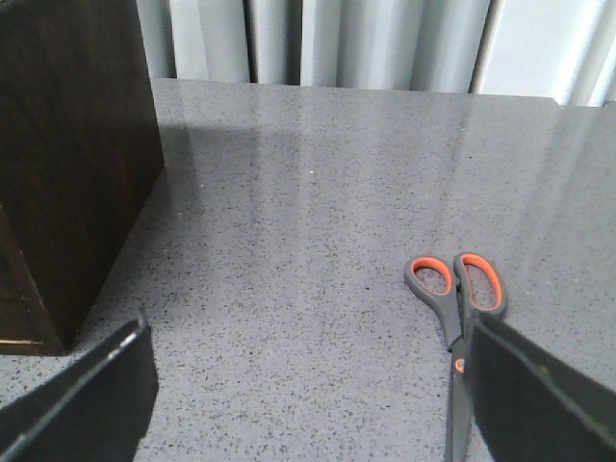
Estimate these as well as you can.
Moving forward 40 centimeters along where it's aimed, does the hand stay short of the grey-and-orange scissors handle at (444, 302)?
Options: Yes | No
No
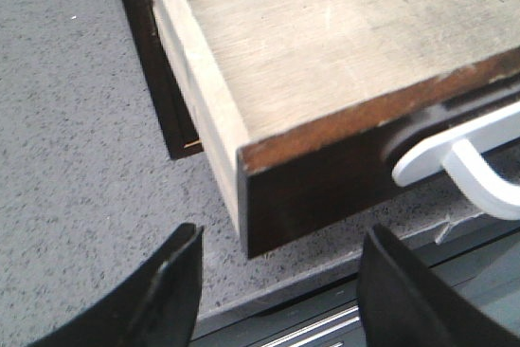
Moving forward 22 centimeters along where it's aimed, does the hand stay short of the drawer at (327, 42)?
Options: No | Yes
No
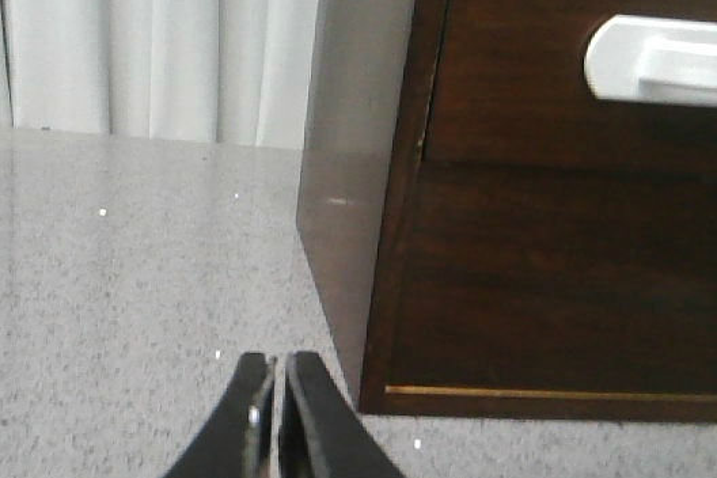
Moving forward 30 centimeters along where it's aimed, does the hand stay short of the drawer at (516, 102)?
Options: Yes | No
No
